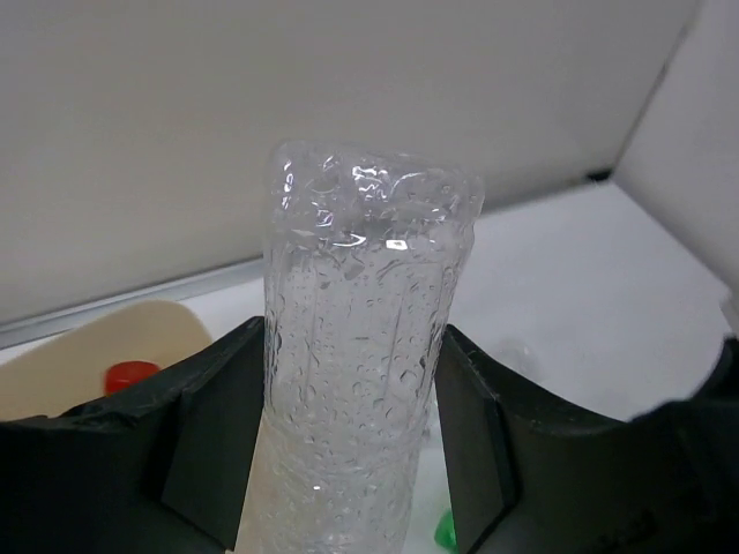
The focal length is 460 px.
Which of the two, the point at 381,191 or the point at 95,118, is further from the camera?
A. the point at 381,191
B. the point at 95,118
B
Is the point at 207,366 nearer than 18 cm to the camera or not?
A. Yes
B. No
A
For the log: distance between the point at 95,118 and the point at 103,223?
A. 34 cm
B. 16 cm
B
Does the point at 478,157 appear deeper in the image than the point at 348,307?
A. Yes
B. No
A
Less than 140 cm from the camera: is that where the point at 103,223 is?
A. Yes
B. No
A
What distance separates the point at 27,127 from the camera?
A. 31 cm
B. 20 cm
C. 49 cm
C
